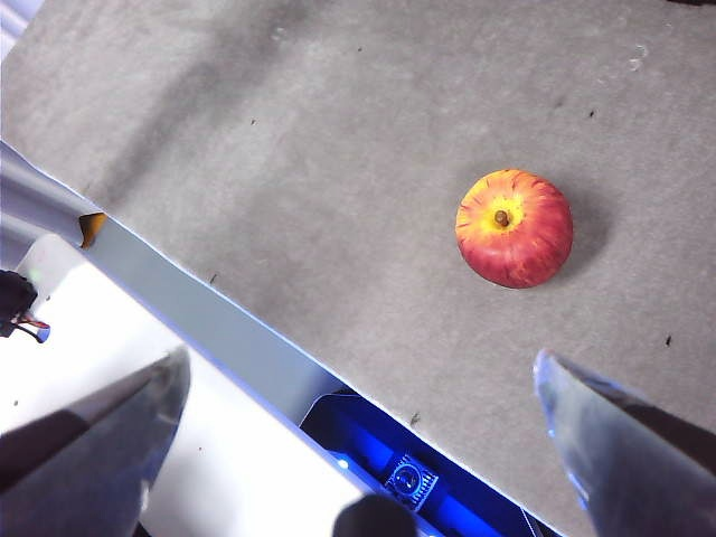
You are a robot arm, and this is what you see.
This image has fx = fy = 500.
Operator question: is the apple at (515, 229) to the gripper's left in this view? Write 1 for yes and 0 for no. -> 0
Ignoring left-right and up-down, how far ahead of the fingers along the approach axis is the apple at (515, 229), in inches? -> Roughly 6.5 in.
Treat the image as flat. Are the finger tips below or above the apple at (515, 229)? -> Below.
